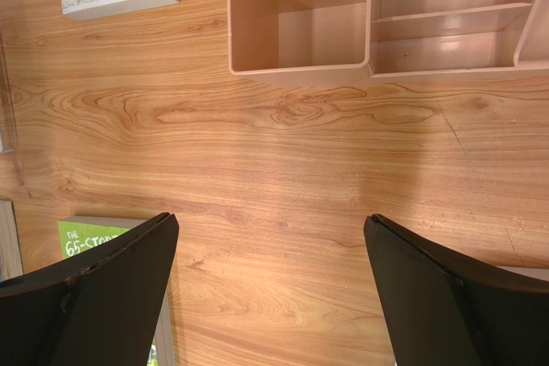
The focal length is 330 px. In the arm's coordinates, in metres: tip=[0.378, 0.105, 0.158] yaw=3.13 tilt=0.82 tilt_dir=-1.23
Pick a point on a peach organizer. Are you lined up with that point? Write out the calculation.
Peach organizer: pixel (304, 42)
Spot straight below the gripper: (328, 182)
Gap right in the image: about -0.019 m
Gap up in the image: about 0.116 m
Image right, in the arm's axes = (cos(yaw), sin(yaw)) = (cos(3.13), sin(3.13)) = (-1.000, 0.012)
Image up, in the arm's axes = (-sin(yaw), cos(yaw)) = (-0.012, -1.000)
Move = gap right * image right + gap up * image up = -0.019 * (-1.000, 0.012) + 0.116 * (-0.012, -1.000) = (0.018, -0.116) m
Target = tip + move = (0.378, 0.105) + (0.018, -0.116) = (0.396, -0.011) m
Distance to move = sqrt(0.018^2 + (-0.116)^2) = 0.117 m
Lined up (within 0.02 m)? 0.117 >= 0.02, so no
